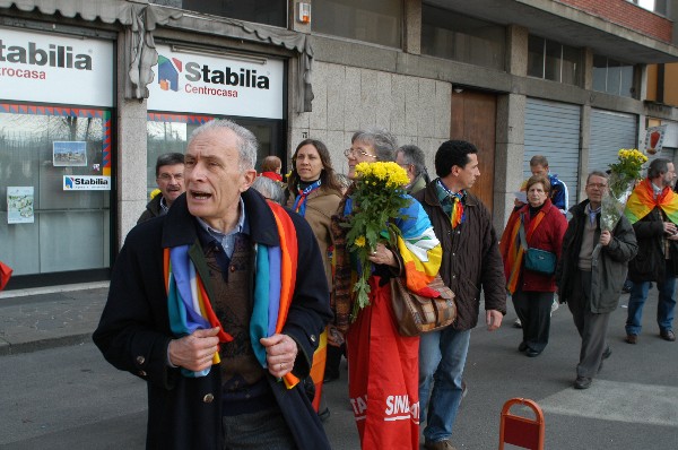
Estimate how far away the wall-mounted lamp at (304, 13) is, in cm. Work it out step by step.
Edges: (304, 2), (303, 24)
Real size ≈ 36.0 cm
Size in the image = √((304 − 303)² + (24 − 2)²) = 22 px
Focal length ≈ 700 px
Distance = focal length × real size / size in the image = 700 × 36.0 / 22 = 1145.5 cm
